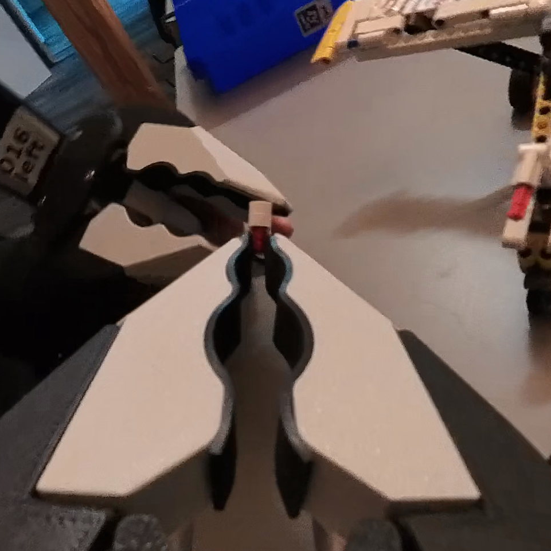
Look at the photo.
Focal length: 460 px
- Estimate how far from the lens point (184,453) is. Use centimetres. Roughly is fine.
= 7
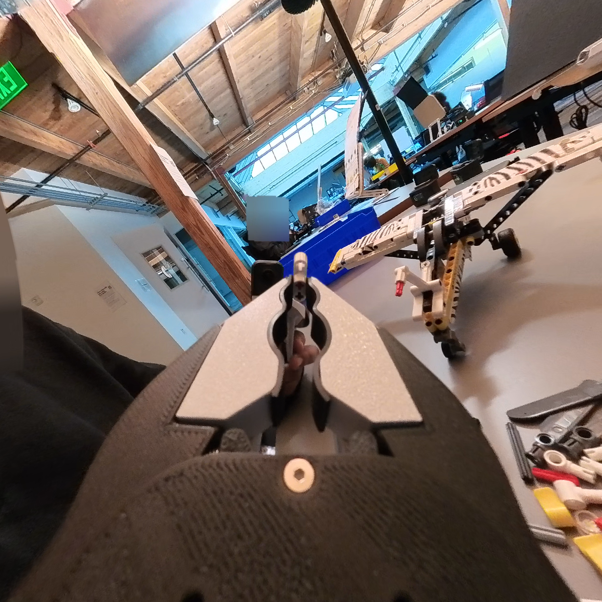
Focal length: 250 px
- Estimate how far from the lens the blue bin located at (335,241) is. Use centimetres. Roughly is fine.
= 60
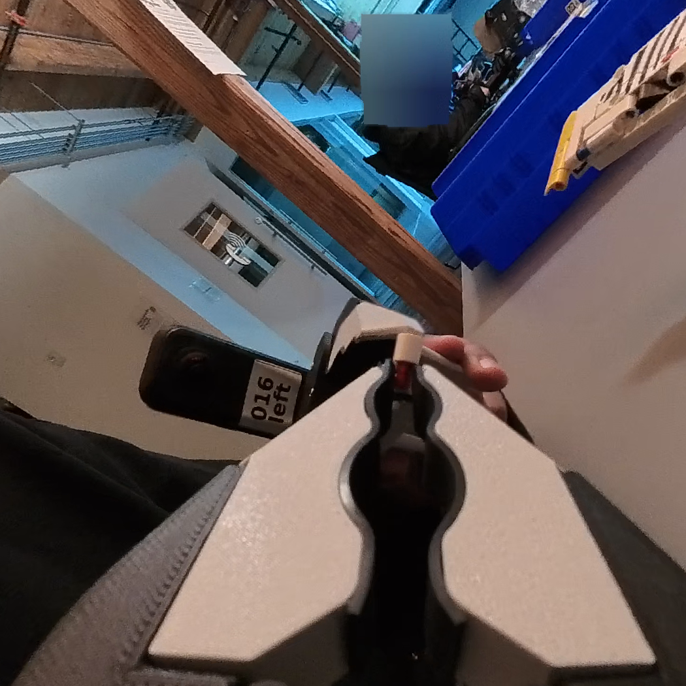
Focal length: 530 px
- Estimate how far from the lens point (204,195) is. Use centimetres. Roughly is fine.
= 536
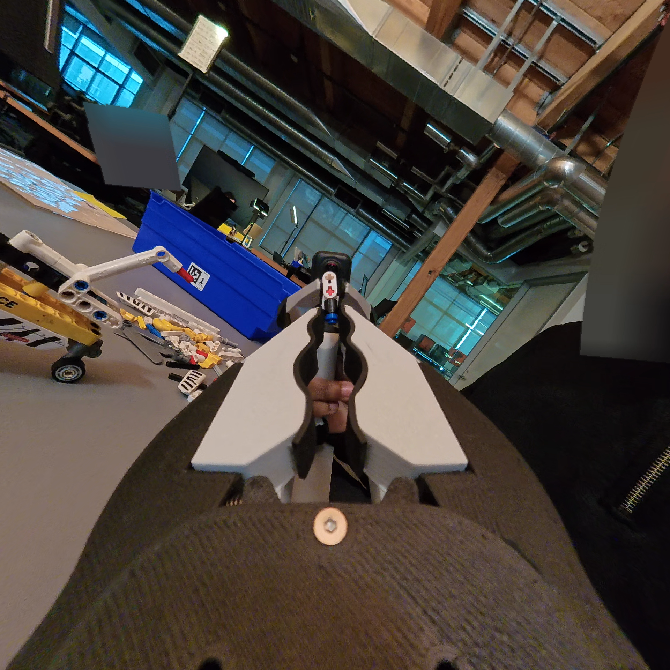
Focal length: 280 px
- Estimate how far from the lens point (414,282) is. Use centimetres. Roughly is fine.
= 289
